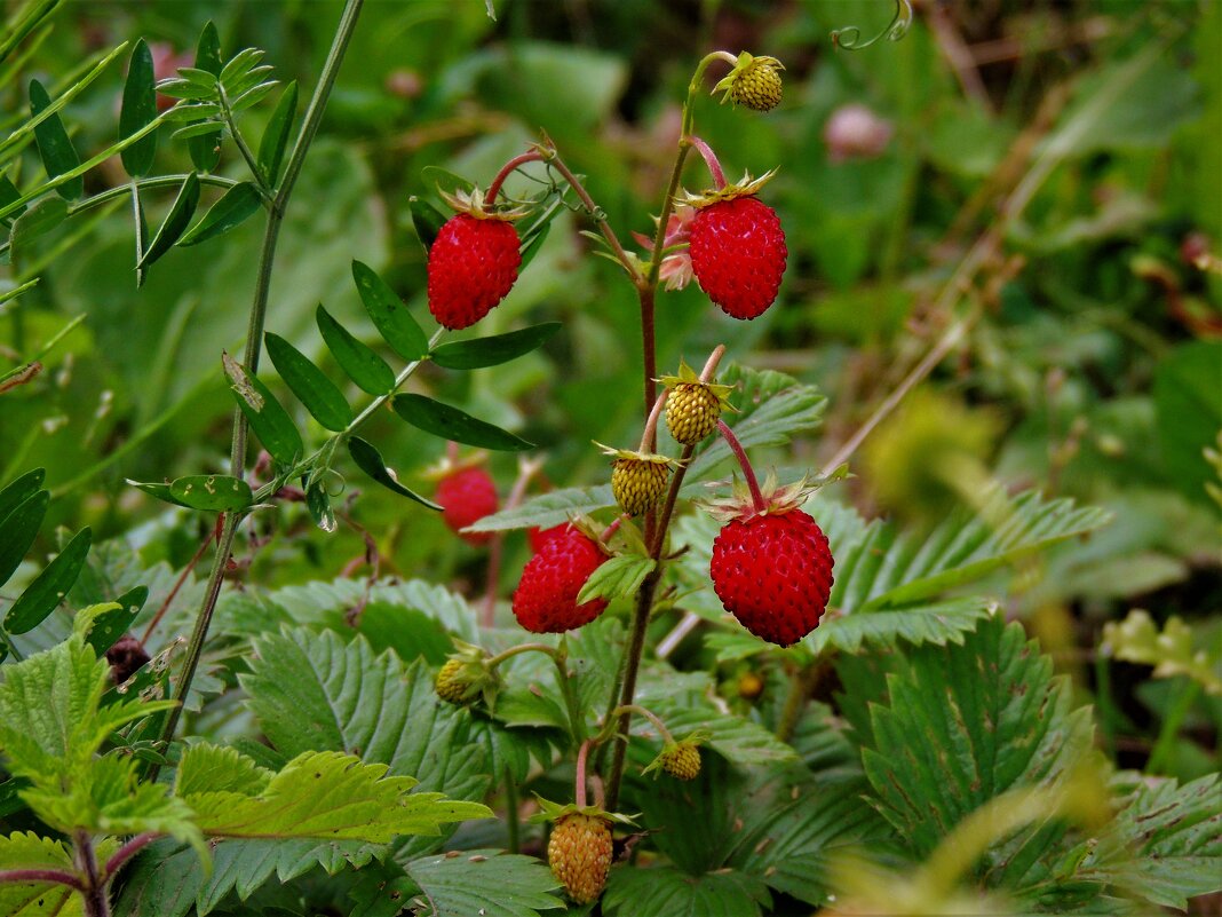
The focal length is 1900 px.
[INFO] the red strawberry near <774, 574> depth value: 20.1 centimeters.
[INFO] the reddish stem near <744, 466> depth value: 20.6 centimeters.
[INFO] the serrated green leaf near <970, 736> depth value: 23.5 centimeters.
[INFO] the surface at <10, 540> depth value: 20.6 centimeters.
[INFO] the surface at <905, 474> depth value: 17.4 centimeters.
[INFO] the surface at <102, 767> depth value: 18.5 centimeters.
